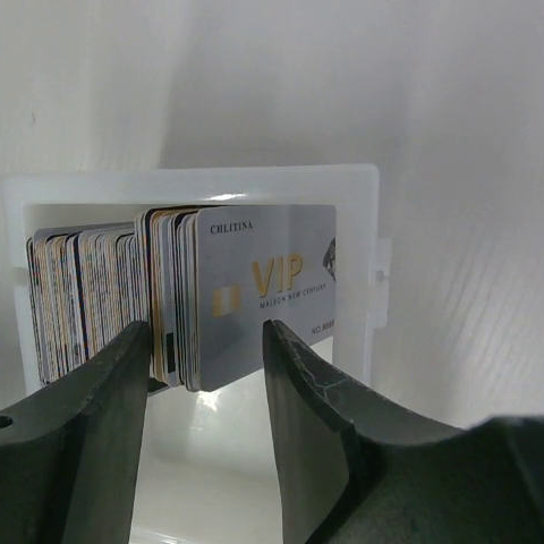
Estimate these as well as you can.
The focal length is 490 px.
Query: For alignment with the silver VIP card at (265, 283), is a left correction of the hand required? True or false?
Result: false
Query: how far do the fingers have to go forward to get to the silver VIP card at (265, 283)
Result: 0.014 m
